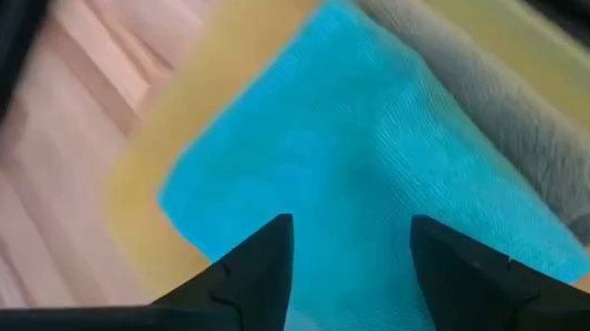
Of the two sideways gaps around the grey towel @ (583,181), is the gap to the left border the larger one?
Yes.
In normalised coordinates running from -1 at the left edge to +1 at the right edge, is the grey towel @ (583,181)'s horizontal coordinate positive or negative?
Positive.
